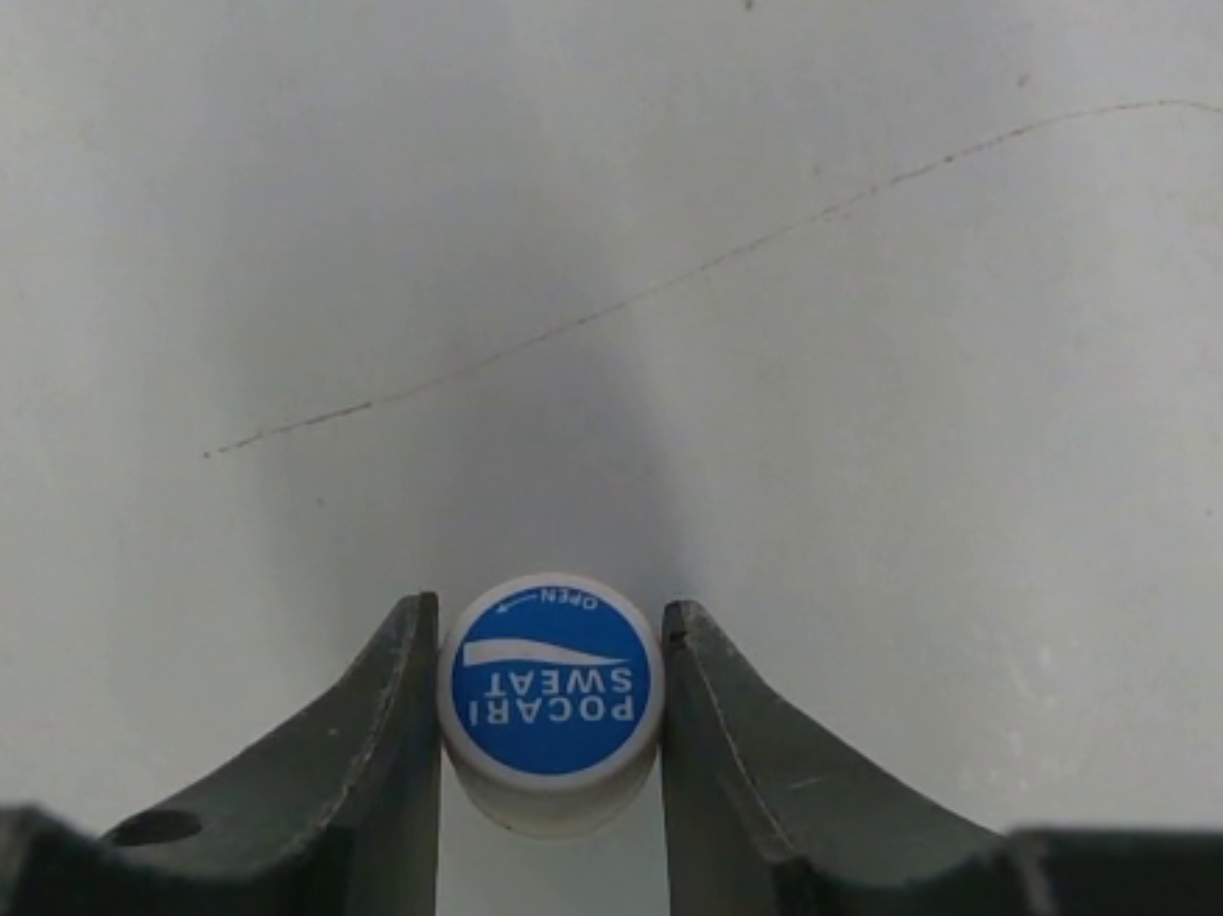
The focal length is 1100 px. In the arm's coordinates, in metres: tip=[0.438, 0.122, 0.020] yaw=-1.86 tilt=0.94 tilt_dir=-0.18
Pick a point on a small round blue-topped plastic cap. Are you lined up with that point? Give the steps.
Small round blue-topped plastic cap: pixel (551, 691)
Going straight down, the gripper lands at: (559, 627)
Offset right in the image: about 0.004 m
Offset up in the image: about -0.006 m
Image right, in the arm's axes = (cos(yaw), sin(yaw)) = (cos(-1.86), sin(-1.86)) = (-0.285, -0.958)
Image up, in the arm's axes = (-sin(yaw), cos(yaw)) = (0.958, -0.285)
Move = offset right * image right + offset up * image up = 0.004 * (-0.285, -0.958) + (-0.006) * (0.958, -0.285) = (-0.007, -0.002) m
Target = tip + move = (0.438, 0.122) + (-0.007, -0.002) = (0.431, 0.120) m
Length of the move = sqrt((-0.007)^2 + (-0.002)^2) = 0.007 m
Lined up (within 0.02 m)? 0.007 < 0.02, so yes
